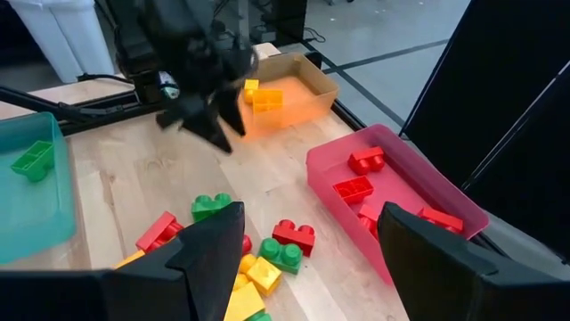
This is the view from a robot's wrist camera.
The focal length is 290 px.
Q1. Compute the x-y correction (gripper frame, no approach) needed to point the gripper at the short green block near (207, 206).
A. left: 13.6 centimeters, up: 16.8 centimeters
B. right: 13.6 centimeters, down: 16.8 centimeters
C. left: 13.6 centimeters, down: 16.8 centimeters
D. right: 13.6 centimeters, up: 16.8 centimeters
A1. C.

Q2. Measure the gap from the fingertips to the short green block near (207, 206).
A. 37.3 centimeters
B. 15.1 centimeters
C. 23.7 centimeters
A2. A.

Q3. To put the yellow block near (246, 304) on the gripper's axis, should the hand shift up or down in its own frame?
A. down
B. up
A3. A.

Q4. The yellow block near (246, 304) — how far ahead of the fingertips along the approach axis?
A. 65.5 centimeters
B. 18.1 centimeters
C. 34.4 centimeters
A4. B.

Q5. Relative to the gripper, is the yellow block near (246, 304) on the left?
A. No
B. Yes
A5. B.

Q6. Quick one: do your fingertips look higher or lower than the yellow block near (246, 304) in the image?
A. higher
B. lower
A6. A.

